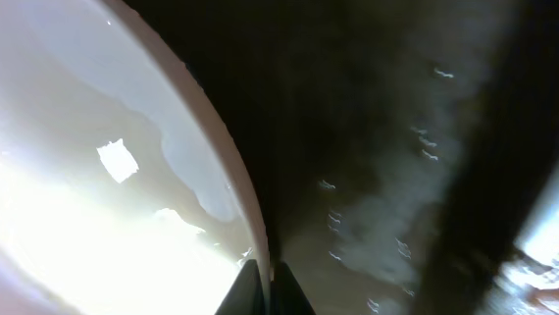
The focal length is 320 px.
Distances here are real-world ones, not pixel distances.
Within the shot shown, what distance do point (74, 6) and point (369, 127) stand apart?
85 millimetres

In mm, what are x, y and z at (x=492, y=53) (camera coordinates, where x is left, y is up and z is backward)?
(-43, 21, -66)

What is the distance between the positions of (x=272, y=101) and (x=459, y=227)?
0.06m

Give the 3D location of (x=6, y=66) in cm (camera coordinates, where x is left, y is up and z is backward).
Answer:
(9.1, 3.1, -10.2)

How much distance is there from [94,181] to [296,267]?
7.8cm

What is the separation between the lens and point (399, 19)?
0.222ft

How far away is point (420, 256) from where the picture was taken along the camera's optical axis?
90 mm

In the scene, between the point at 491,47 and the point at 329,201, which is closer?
the point at 491,47

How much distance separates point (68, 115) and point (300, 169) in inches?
3.10

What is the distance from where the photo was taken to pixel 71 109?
3.96 inches

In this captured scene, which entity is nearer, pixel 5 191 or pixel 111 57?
pixel 111 57

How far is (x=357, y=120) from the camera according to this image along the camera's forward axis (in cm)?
8.0

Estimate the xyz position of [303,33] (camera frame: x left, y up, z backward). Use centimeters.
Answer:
(-0.6, 2.9, -7.5)

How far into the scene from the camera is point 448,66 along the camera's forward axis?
2.73 inches

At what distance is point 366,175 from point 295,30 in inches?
1.60

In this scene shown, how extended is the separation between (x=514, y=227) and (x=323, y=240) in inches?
1.91

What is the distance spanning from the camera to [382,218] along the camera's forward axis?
8.9 cm

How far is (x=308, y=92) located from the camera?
8.0 centimetres

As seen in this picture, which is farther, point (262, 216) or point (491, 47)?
point (262, 216)

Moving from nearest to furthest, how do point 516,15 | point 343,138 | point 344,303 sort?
point 516,15, point 343,138, point 344,303

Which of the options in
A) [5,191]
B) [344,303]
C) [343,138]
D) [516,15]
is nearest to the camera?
[516,15]

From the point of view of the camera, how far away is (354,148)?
83mm

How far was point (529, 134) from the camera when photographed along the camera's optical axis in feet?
0.23
